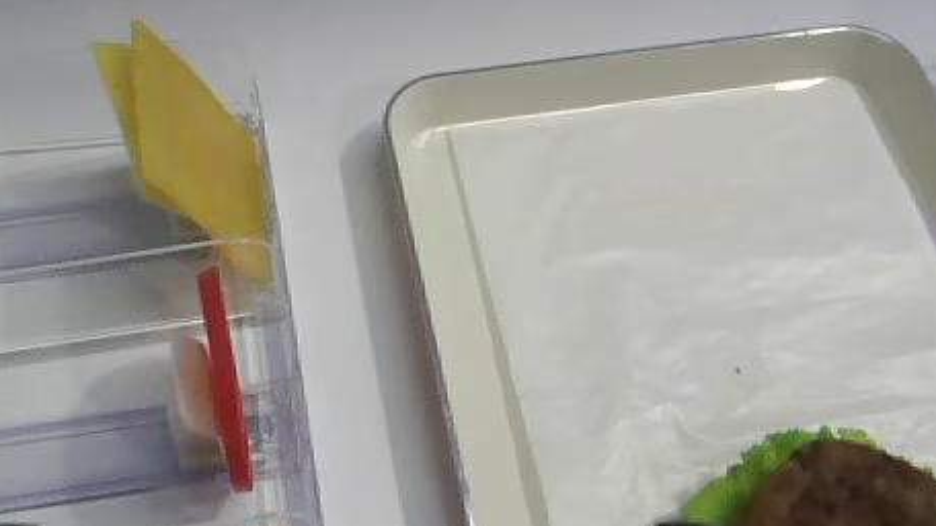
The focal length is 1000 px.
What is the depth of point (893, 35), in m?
0.510
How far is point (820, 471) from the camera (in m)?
0.353
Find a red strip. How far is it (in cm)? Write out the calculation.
Pixel: (226, 393)
Edge pixels: (208, 270), (241, 489)
Size in pixels = sqrt((241 - 208)**2 + (489 - 270)**2) = 221 px
Physical size ~ 8.2 cm
Depth = focal length * physical size / size in pixels = 1000 * 8.2 / 221 = 37.1 cm
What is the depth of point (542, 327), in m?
0.432
